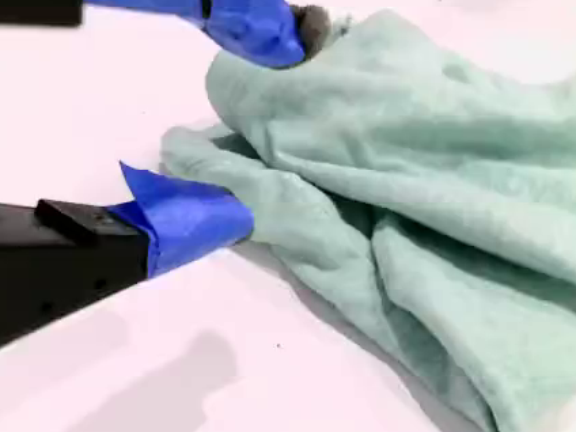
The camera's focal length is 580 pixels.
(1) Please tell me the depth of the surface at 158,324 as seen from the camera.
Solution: The surface at 158,324 sits about 15.1 centimeters away.
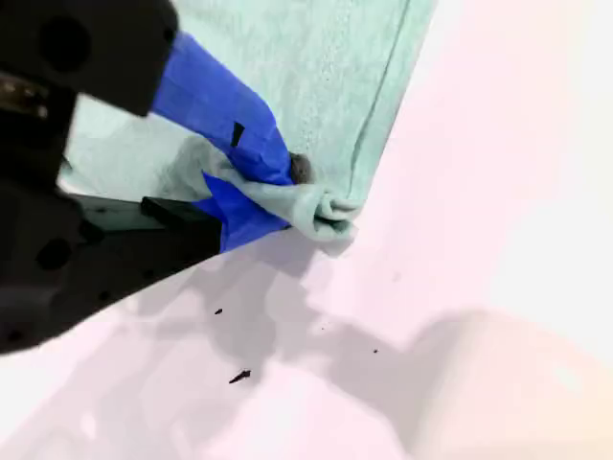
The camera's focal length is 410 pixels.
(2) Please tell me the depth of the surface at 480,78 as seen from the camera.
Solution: The surface at 480,78 sits about 8.7 centimeters away.
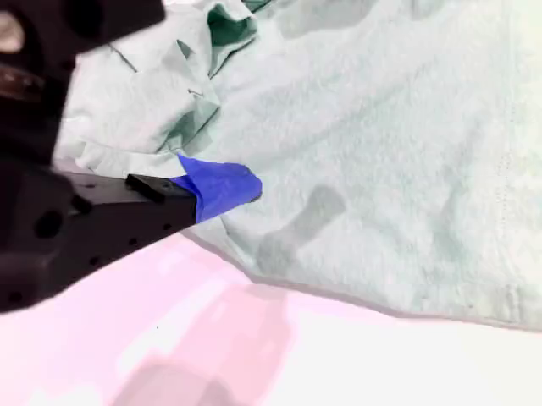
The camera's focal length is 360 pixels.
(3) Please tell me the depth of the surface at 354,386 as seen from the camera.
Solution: The surface at 354,386 sits about 11.8 centimeters away.
